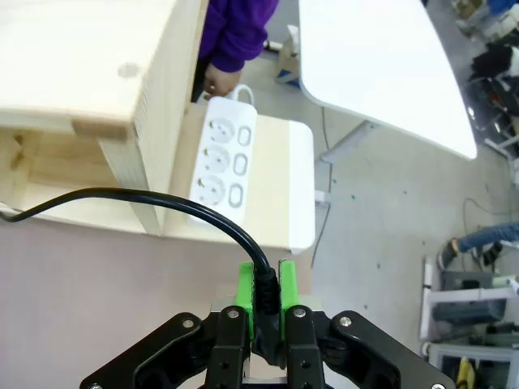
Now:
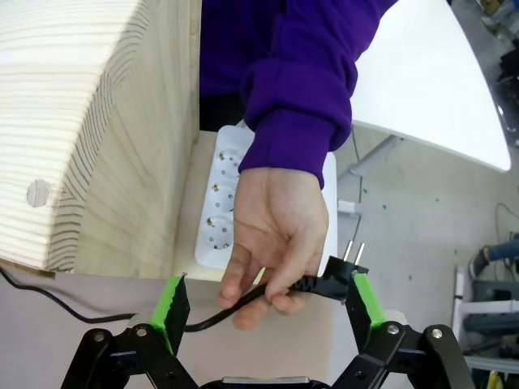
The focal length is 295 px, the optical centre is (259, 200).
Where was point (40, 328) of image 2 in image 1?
[27, 295]
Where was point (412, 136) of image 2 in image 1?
[382, 121]
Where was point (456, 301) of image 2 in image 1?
[425, 290]
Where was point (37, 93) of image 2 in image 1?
[121, 10]
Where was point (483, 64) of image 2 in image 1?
[455, 65]
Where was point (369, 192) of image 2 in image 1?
[338, 182]
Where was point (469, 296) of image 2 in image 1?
[438, 285]
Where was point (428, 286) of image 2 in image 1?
[396, 275]
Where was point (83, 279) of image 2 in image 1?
[73, 243]
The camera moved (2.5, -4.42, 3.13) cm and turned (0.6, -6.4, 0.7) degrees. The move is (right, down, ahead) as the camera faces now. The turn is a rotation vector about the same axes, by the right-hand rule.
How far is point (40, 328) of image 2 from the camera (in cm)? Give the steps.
Same point in image 1: (27, 295)
Lens distortion: too large to triangulate
Depth by eye: about 32.0 cm
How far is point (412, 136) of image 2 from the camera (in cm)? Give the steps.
Same point in image 1: (382, 121)
Lens distortion: too large to triangulate
Depth by eye: about 56.9 cm
